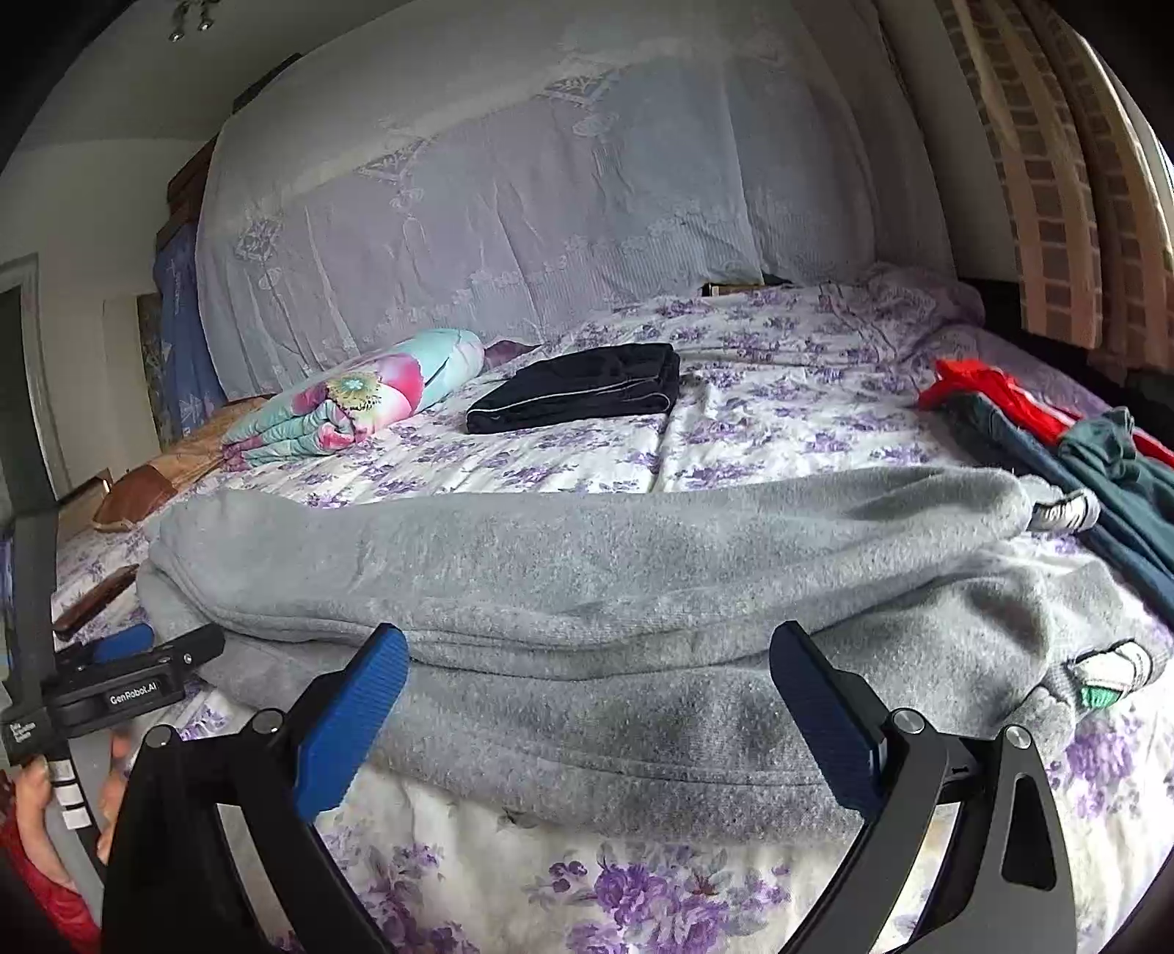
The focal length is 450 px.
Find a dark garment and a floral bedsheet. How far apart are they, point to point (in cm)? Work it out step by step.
Dark garment: at (625, 379), depth ≈ 56.1 cm
Floral bedsheet: at (797, 382), depth ≈ 53.5 cm
Gap in the image plane ≈ 22.6 cm
Depth gap = 56.1 - 53.5 = 2.6 cm
Total distance = √(gap in the image plane² + depth gap²) = √(22.6² + 2.6²) = 22.7 cm
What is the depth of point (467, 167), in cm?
75.4
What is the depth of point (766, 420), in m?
0.416
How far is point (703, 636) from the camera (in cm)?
15.1
